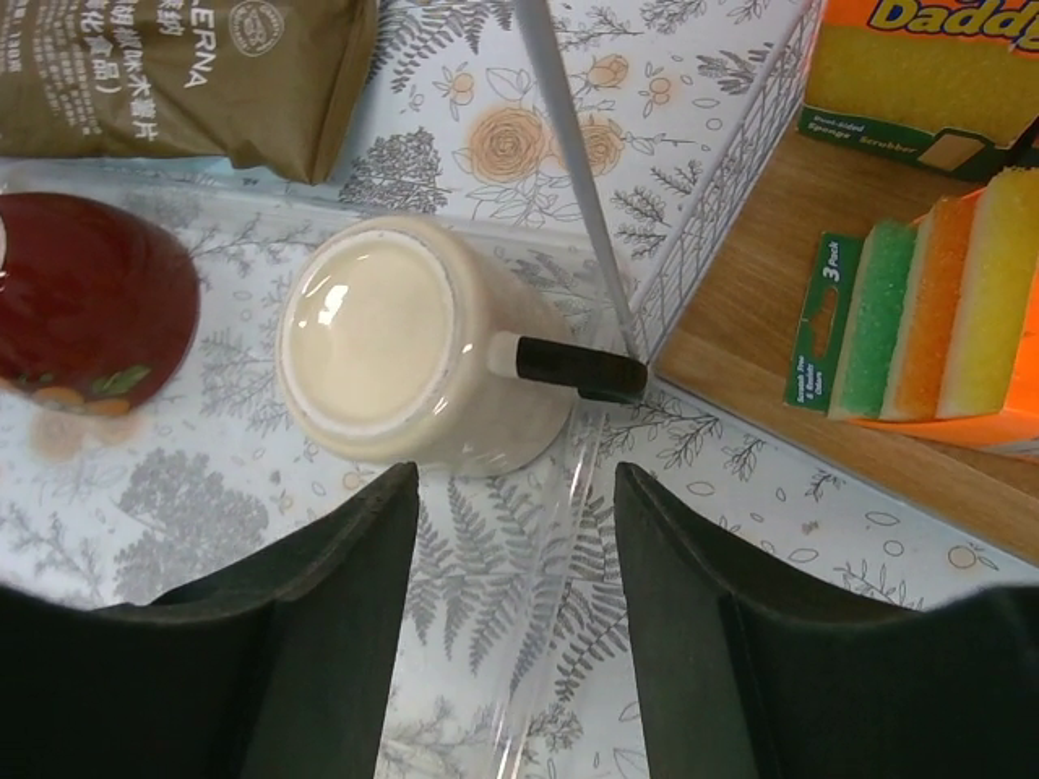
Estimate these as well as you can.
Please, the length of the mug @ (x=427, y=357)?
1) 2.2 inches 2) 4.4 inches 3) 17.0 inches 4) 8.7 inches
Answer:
2
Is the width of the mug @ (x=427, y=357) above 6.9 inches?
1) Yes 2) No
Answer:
2
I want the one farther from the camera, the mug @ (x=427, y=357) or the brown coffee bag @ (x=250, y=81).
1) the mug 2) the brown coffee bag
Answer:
2
